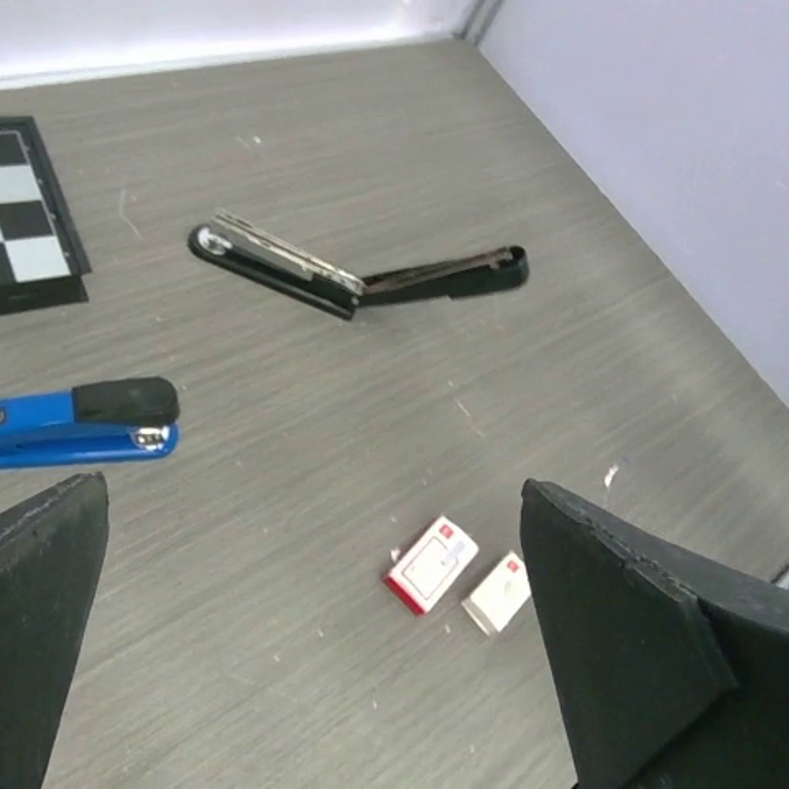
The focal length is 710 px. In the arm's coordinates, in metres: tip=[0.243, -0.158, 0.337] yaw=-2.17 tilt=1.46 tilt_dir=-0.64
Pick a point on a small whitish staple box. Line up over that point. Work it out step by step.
Small whitish staple box: at (500, 595)
Spot straight below the gripper: (139, 721)
Gap right in the picture ≈ 0.240 m
Gap up in the picture ≈ 0.092 m
Picture right, in the arm's axes = (cos(yaw), sin(yaw)) = (cos(-2.17), sin(-2.17)) = (-0.564, -0.826)
Picture up, in the arm's axes = (-sin(yaw), cos(yaw)) = (0.826, -0.564)
Move = gap right × picture right + gap up × picture up = 0.240 × (-0.564, -0.826) + 0.092 × (0.826, -0.564) = (-0.059, -0.250) m
New position = tip + move = (0.243, -0.158) + (-0.059, -0.250) = (0.184, -0.408) m
Length of the move = √((-0.059)² + (-0.250)²) = 0.257 m
Already lined up (within 0.02 m)? 0.257 ≥ 0.02, so no
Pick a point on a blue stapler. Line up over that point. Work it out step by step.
Blue stapler: at (99, 423)
Spot straight below the gripper: (139, 721)
Gap right in the picture ≈ -0.052 m
Gap up in the picture ≈ 0.161 m
Picture right, in the arm's axes = (cos(yaw), sin(yaw)) = (cos(-2.17), sin(-2.17)) = (-0.564, -0.826)
Picture up, in the arm's axes = (-sin(yaw), cos(yaw)) = (0.826, -0.564)
Move = gap right × picture right + gap up × picture up = -0.052 × (-0.564, -0.826) + 0.161 × (0.826, -0.564) = (0.162, -0.048) m
New position = tip + move = (0.243, -0.158) + (0.162, -0.048) = (0.405, -0.206) m
Length of the move = √(0.162² + (-0.048)²) = 0.169 m
Already lined up (within 0.02 m)? 0.169 ≥ 0.02, so no
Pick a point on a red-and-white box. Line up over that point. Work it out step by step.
Red-and-white box: at (423, 576)
Spot straight below the gripper: (139, 721)
Gap right in the picture ≈ 0.180 m
Gap up in the picture ≈ 0.100 m
Picture right, in the arm's axes = (cos(yaw), sin(yaw)) = (cos(-2.17), sin(-2.17)) = (-0.564, -0.826)
Picture up, in the arm's axes = (-sin(yaw), cos(yaw)) = (0.826, -0.564)
Move = gap right × picture right + gap up × picture up = 0.180 × (-0.564, -0.826) + 0.100 × (0.826, -0.564) = (-0.019, -0.205) m
New position = tip + move = (0.243, -0.158) + (-0.019, -0.205) = (0.224, -0.363) m
Length of the move = √((-0.019)² + (-0.205)²) = 0.206 m
Already lined up (within 0.02 m)? 0.206 ≥ 0.02, so no
